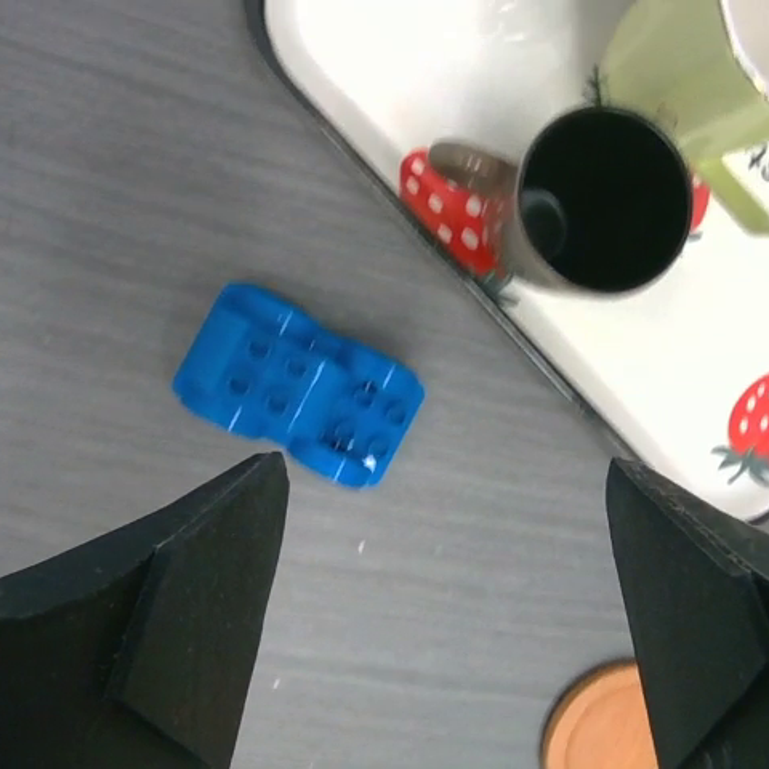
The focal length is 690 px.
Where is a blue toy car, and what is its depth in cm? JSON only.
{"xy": [279, 380], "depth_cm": 27.0}
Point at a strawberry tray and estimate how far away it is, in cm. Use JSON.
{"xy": [728, 367], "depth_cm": 35.7}
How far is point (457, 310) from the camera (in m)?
0.323
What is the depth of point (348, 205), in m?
0.306
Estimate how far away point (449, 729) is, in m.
0.339
